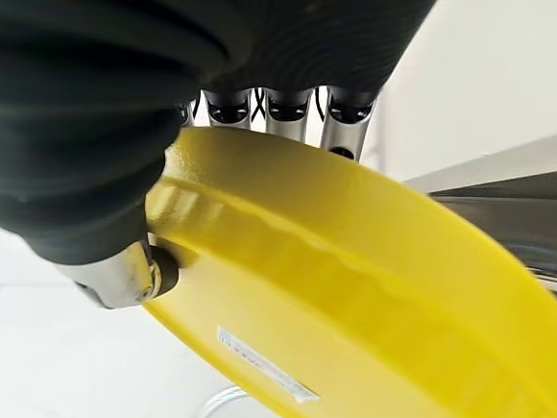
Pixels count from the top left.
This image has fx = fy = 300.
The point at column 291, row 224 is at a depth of three inches.
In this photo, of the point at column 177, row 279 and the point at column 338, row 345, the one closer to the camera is the point at column 338, row 345.
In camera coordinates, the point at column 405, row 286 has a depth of three inches.
